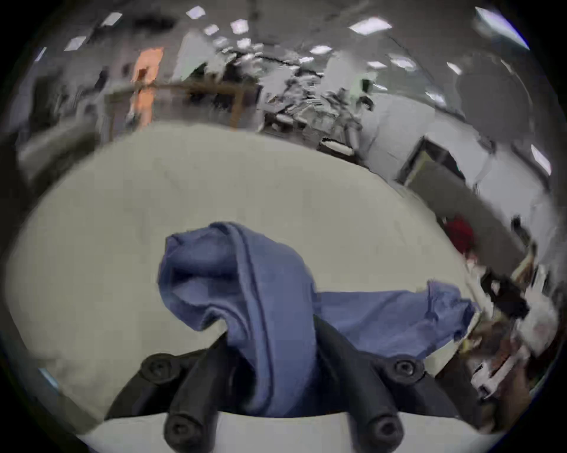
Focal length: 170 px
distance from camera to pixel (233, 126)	1.43 metres
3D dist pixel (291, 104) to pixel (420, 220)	3.67 metres
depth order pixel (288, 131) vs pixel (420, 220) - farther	pixel (288, 131)
